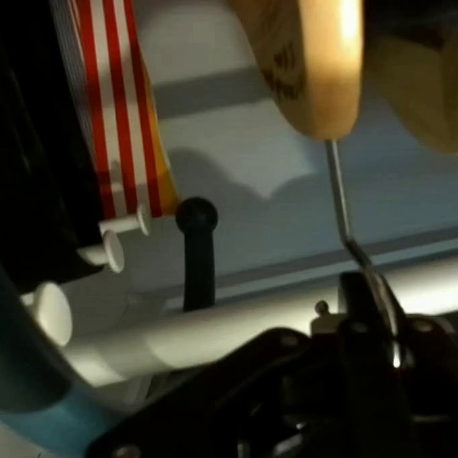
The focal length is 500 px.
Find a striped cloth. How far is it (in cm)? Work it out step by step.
Position in the image: (114, 93)
Edges: (80, 114), (152, 97)
Span in the image = sqrt((152 - 80)^2 + (114 - 97)^2) = 74 px
Actual span: about 4.5 cm
Depth = focal length * actual span / span in the image = 500 * 4.5 / 74 = 30.4 cm
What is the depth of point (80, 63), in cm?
29.1
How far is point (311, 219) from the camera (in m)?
0.502
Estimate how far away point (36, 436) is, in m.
0.110
